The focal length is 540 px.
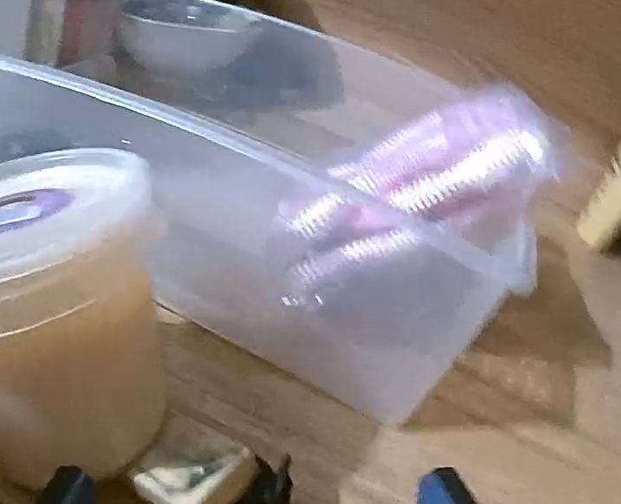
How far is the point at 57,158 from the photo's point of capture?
0.413 feet

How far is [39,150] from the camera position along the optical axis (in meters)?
0.168

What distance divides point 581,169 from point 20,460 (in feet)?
1.307

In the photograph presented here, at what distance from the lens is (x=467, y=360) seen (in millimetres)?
214

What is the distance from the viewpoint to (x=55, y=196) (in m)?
0.107

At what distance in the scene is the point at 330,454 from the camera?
0.159m

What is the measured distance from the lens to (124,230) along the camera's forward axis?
0.097 metres

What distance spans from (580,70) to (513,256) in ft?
0.902

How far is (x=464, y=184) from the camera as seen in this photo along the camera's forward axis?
16.2 centimetres

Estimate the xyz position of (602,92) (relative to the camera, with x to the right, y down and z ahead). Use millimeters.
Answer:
(212, -122, 339)

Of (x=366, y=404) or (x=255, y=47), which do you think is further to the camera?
(x=255, y=47)

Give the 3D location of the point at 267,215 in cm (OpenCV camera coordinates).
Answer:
(-1.2, -1.0, 14.9)

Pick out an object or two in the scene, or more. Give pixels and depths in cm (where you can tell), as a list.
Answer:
- small tan block (194, 475): 11.7 cm
- black clip (268, 493): 12.7 cm
- tub (37, 302): 8.7 cm
- clear bin (229, 214)

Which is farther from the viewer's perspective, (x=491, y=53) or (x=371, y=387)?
(x=491, y=53)

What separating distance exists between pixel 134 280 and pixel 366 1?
331 millimetres

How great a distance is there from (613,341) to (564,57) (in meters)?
0.201

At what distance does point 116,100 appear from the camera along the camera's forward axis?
0.146 meters

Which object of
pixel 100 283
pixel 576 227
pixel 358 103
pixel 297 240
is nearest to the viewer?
pixel 100 283
